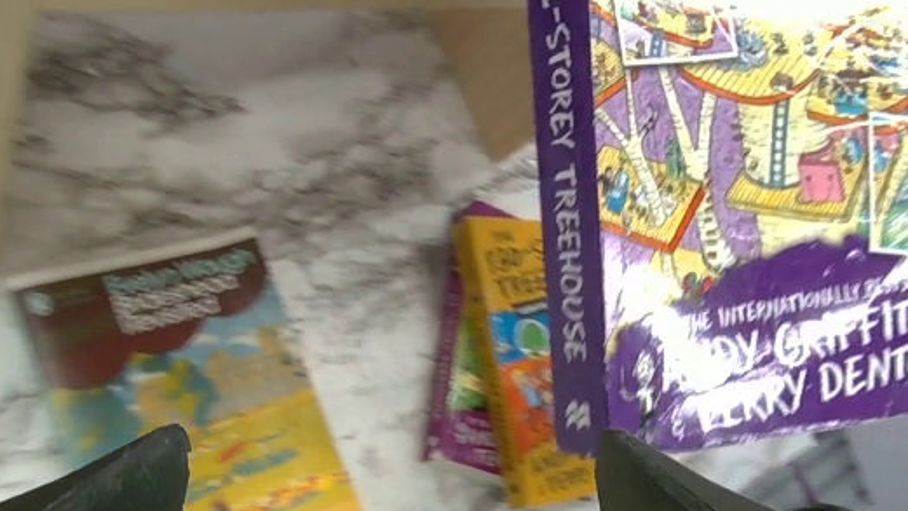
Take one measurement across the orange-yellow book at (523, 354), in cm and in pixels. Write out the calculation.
True span ≈ 19.7 cm
Edge pixels: (493, 216), (555, 501)
Apparent span = √((555 − 493)² + (501 − 216)²) = 292 px
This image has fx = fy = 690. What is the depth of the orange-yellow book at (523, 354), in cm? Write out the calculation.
Distance from the camera = focal length × true span ÷ apparent span = 690 × 19.7 ÷ 292 = 46.6 cm
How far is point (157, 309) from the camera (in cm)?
34.9
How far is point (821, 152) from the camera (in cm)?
17.7
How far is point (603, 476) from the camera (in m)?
0.14
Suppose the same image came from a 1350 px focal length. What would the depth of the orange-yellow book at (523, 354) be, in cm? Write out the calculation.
Distance from the camera = focal length × true span ÷ apparent span = 1350 × 19.7 ÷ 292 = 91.1 cm
